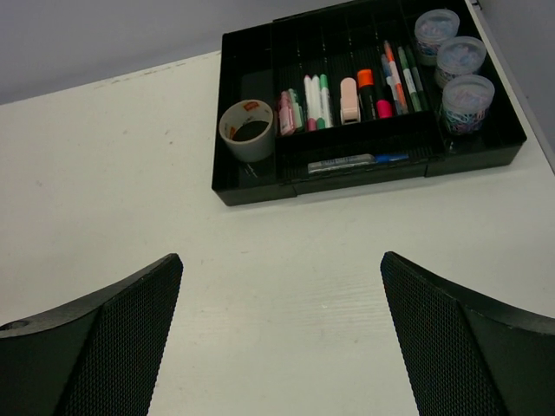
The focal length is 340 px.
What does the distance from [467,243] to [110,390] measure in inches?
15.89

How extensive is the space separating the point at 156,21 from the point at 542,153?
653 mm

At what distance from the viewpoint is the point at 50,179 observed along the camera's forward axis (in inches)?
23.96

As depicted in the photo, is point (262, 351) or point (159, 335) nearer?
point (159, 335)

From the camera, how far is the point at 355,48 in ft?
1.85

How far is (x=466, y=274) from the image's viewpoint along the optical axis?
1.256 ft

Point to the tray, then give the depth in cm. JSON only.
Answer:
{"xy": [247, 65], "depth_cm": 61.8}

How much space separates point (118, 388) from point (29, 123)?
2.642 feet

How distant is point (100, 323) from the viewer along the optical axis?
0.08m

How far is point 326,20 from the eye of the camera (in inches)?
22.11

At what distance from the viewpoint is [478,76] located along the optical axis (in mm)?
426

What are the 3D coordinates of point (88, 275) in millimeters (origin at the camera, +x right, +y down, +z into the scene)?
(-291, 92, 501)

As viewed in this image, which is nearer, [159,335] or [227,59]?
[159,335]

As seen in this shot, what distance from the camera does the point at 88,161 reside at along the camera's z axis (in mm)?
605

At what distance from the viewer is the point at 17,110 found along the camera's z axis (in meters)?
0.72

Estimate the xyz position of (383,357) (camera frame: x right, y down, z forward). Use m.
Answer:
(0.107, 0.156, 0.367)

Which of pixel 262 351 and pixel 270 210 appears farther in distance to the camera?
pixel 270 210

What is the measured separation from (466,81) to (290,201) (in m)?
0.27
